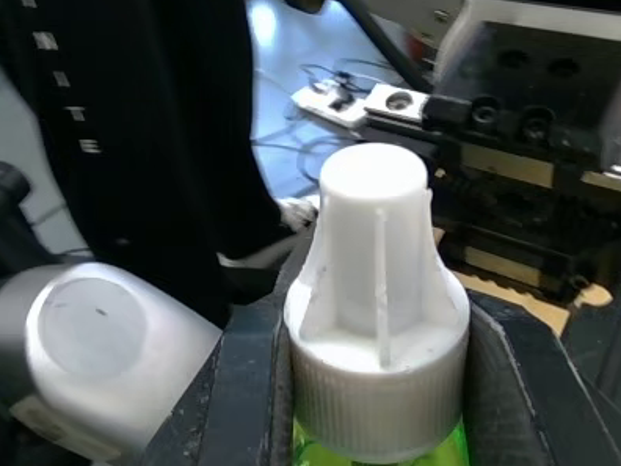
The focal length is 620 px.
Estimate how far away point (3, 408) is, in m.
0.314
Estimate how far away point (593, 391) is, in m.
0.070
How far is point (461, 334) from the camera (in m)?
0.084
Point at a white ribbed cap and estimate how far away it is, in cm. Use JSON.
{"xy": [375, 313], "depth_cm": 7.9}
